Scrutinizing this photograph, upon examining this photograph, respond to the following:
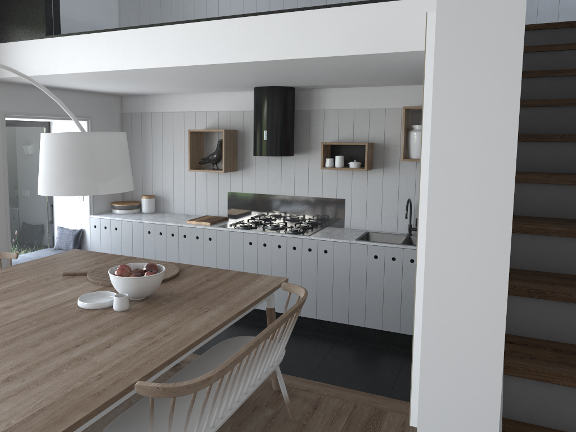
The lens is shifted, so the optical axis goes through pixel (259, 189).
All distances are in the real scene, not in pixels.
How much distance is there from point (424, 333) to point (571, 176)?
148 cm

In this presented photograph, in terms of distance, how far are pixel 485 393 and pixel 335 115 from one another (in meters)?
4.03

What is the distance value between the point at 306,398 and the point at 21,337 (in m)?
1.80

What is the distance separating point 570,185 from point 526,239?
0.39 meters

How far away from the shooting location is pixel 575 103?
8.61 ft

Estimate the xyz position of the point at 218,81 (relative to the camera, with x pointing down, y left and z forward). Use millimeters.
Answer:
(-956, 364, 4395)

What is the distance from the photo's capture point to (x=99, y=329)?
2.37 meters

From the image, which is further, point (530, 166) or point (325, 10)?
point (325, 10)

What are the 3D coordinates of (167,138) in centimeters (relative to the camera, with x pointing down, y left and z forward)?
(-60, 108, 584)

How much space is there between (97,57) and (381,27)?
2128mm

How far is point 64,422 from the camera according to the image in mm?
1601

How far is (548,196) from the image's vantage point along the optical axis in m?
2.25

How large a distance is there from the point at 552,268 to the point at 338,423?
5.08 feet

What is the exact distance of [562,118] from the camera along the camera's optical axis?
2668mm

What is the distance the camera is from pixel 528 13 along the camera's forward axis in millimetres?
4171

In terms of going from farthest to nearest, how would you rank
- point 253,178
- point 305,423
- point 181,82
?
1. point 253,178
2. point 181,82
3. point 305,423

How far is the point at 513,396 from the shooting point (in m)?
1.63

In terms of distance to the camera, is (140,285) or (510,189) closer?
(510,189)

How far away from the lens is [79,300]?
2.74m

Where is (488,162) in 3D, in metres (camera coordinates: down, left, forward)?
(-0.06, -0.50, 1.08)

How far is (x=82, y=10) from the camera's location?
388cm

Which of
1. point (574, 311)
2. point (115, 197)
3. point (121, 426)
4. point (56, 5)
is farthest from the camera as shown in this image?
point (115, 197)
